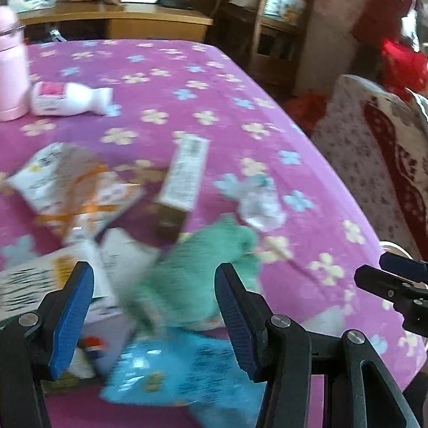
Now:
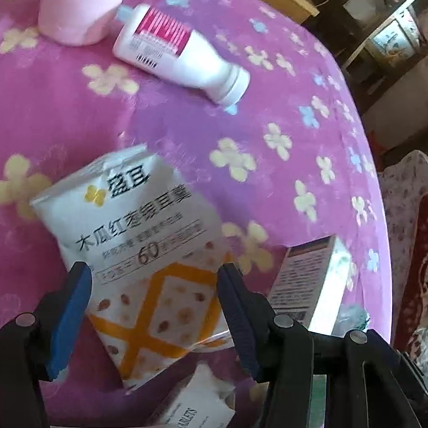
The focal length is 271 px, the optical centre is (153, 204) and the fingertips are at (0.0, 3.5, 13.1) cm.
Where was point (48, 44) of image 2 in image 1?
[0, 123]
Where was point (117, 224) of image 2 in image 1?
[46, 175]
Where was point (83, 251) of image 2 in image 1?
[33, 192]
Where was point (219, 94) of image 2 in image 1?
[99, 108]
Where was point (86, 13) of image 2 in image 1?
[12, 99]
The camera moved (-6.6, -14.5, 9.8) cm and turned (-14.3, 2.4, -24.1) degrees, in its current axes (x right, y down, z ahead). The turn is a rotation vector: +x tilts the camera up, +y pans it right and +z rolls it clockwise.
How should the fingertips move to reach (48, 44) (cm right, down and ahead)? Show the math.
Match in image 1: (0, 123)
Lens distortion: too large to triangulate
Depth by eye ≈ 18.2 cm
Right of the camera ≈ -8.7 cm
Down from the camera ≈ -13.3 cm
Offset = (right, down, depth) - fingertips = (-8.7, -13.3, 18.2) - (0.0, 3.5, 13.1) = (-8.7, -16.8, 5.1) cm
Would closing now pinch that exact spot? no
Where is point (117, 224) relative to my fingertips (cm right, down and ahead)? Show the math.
Match in image 1: (46, 175)
Lens distortion: small
Without the rotation = (46, 175) rotated by (14.3, -2.4, 24.1) degrees = (62, 55)
Disparity in y = 55 - 224 = -169 px
Pixels from centre = 55 - 204 = -149 px
Depth = (focal length · move down - pixels from centre · move ahead) / disparity = (271 · (-14.5) - (-149) · 9.8) / (-169) = (-3929.5 - (-1460.2)) / (-169) = -2469.3 / (-169) = 14.6 cm
Right of the camera = (x - centre x) · depth / focal length = (117 - 153) · 14.6 / 271 = -1.9 cm
Down from the camera = (y - centre y) · depth / focal length = (224 - 204) · 14.6 / 271 = 1.1 cm
Offset = (right, down, depth) - fingertips = (-1.9, 1.1, 14.6) - (0.0, 3.5, 13.1) = (-1.9, -2.4, 1.5) cm
Would closing now pinch that exact spot? no
